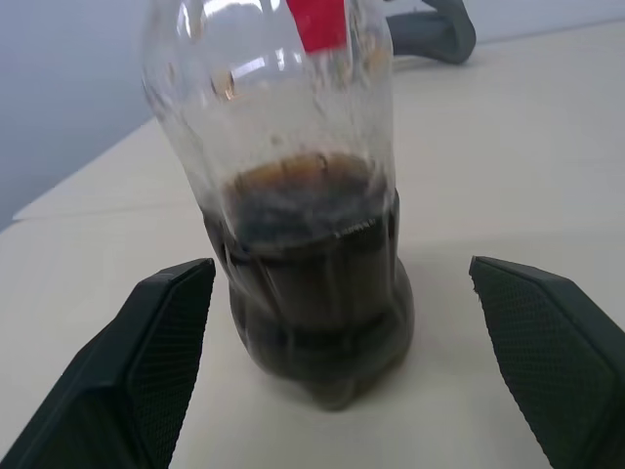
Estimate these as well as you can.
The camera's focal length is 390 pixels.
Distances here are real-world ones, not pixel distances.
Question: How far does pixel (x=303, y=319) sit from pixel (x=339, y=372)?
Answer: 0.021 metres or so.

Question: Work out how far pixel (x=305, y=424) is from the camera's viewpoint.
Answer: Looks like 0.117 metres.

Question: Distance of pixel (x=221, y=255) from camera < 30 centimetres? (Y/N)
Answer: Y

